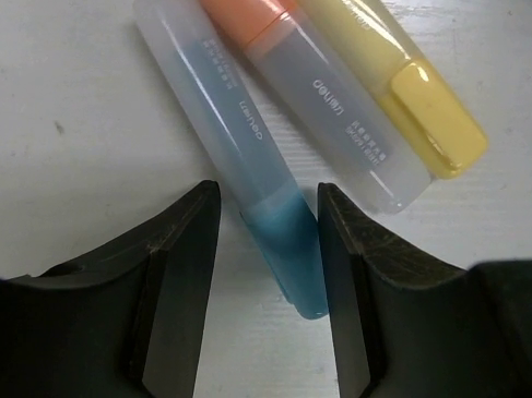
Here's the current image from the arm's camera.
Suppose something hits the blue highlighter at x=225, y=105 on the side opposite the yellow highlighter at x=367, y=61. Does the blue highlighter at x=225, y=105 move left or right in the image?
Right.

With x increasing toward the image's left edge, which of the yellow highlighter at x=367, y=61 or the orange highlighter at x=280, y=39 has the smaller x?
The yellow highlighter.

If this image loads line by line from the top down, which of the orange highlighter at x=280, y=39 or the blue highlighter at x=225, y=105 appears on screen first?
The orange highlighter.

